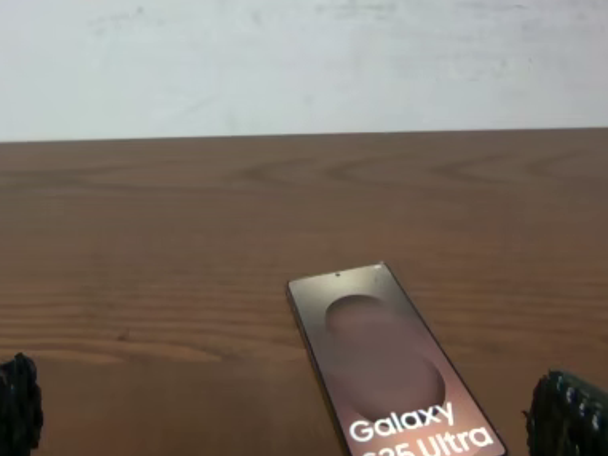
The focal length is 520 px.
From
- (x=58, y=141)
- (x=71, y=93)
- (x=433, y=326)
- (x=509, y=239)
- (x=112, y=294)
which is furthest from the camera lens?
(x=58, y=141)

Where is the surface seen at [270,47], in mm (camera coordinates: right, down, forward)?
(-35, -185, 524)

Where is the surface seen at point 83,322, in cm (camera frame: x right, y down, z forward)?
(-14.5, 6.2, 33.6)

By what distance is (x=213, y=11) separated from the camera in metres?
0.501

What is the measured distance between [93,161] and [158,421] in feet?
1.113

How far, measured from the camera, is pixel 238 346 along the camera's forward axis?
1.051 feet

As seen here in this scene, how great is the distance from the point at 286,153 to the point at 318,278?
0.709 feet

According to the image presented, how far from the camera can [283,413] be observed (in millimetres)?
280

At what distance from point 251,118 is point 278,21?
107mm

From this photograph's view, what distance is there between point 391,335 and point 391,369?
27mm

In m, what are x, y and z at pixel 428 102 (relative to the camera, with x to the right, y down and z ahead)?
(0.136, -0.137, 0.569)

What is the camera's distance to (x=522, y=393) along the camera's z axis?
292 millimetres

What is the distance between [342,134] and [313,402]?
0.359m

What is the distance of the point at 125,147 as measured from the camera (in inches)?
21.92

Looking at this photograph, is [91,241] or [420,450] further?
[91,241]

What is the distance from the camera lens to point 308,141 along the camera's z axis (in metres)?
0.570

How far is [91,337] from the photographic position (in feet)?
1.071

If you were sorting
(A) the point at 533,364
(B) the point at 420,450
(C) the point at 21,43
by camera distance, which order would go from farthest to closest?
(C) the point at 21,43
(A) the point at 533,364
(B) the point at 420,450

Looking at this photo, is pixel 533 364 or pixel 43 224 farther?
pixel 43 224

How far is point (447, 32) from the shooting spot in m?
0.529

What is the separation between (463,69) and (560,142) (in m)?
0.133

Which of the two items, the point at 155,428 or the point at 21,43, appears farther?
the point at 21,43

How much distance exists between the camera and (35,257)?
0.395 metres
